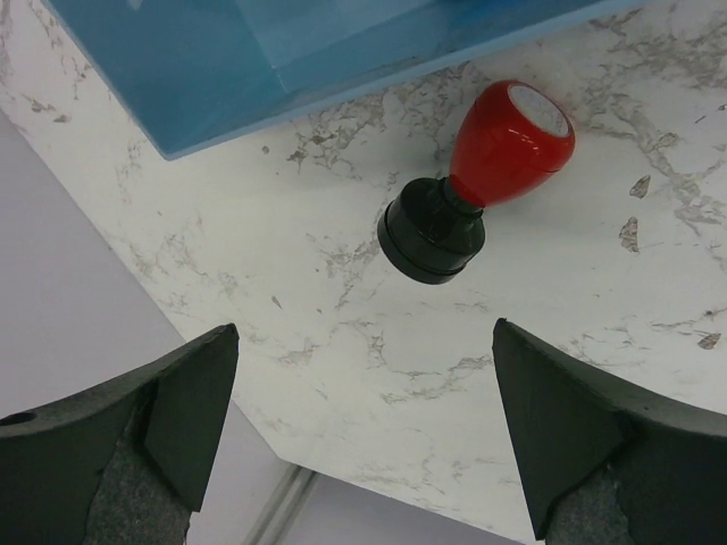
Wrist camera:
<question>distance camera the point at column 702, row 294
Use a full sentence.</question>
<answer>The point at column 702, row 294 sits 173 millimeters from the camera.</answer>
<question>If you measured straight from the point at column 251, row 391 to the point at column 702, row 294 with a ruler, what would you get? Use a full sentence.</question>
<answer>A string stretched from the point at column 251, row 391 to the point at column 702, row 294 would measure 398 millimeters.</answer>
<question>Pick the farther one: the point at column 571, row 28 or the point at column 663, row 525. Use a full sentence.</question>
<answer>Checking the point at column 571, row 28 against the point at column 663, row 525, the farther from the camera turns out to be the point at column 571, row 28.</answer>
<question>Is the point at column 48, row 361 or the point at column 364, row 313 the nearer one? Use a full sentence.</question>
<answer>Between the point at column 48, row 361 and the point at column 364, row 313, the one more in the foreground is the point at column 364, row 313.</answer>
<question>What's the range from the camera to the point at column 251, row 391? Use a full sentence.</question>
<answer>Seen from the camera, the point at column 251, row 391 lies at a depth of 459 millimeters.</answer>
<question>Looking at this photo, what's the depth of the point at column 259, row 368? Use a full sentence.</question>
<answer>The camera depth at the point at column 259, row 368 is 412 millimeters.</answer>
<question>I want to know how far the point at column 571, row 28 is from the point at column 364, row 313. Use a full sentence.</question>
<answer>The 3D distance between the point at column 571, row 28 and the point at column 364, row 313 comes to 190 millimeters.</answer>
